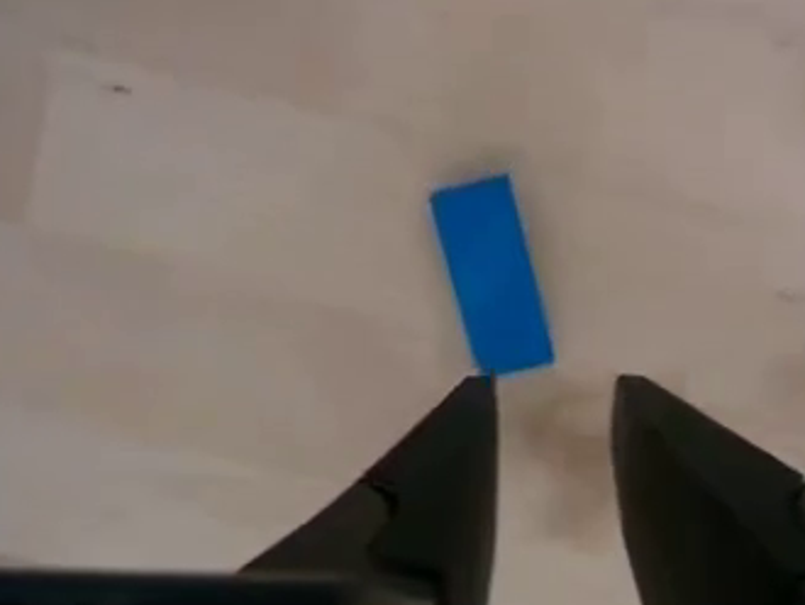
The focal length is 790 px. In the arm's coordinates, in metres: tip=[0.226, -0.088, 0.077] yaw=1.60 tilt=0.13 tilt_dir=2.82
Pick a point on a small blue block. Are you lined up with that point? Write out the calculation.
Small blue block: pixel (476, 213)
Going straight down, the gripper lands at: (488, 273)
Error right in the picture ≈ -0.003 m
Error up in the picture ≈ 0.013 m
Picture right, in the arm's axes = (cos(yaw), sin(yaw)) = (cos(1.60), sin(1.60)) = (-0.029, 1.000)
Picture up, in the arm's axes = (-sin(yaw), cos(yaw)) = (-1.000, -0.029)
Move = error right × picture right + error up × picture up = -0.003 × (-0.029, 1.000) + 0.013 × (-1.000, -0.029) = (-0.013, -0.003) m
Target = tip + move = (0.226, -0.088) + (-0.013, -0.003) = (0.213, -0.091) m
Distance to move = √((-0.013)² + (-0.003)²) = 0.013 m
Lined up (within 0.02 m)? 0.013 < 0.02, so yes
